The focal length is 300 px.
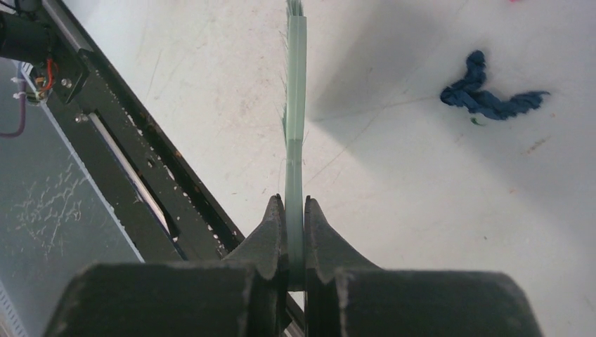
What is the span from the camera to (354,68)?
29.0 centimetres

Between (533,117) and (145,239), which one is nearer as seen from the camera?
(533,117)

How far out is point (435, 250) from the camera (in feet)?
0.884

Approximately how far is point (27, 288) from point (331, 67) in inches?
25.37

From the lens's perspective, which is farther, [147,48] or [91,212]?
[91,212]

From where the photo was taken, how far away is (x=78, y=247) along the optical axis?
467 millimetres

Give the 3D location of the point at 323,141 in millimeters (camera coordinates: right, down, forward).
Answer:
(23, -27, 306)

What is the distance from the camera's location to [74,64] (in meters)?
0.440

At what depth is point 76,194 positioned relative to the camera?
46.2 cm

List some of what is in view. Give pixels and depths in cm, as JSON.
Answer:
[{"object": "blue scrap", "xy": [492, 95], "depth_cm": 24.0}]

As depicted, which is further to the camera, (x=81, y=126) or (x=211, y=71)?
(x=81, y=126)

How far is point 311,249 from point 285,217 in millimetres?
29

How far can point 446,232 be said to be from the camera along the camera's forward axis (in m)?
0.265

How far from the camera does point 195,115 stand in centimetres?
36.8

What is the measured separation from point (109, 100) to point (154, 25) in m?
0.127

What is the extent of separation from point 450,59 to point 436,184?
108 millimetres

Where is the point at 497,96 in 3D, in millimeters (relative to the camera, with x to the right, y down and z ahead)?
(161, -59, 245)

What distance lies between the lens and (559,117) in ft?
0.754
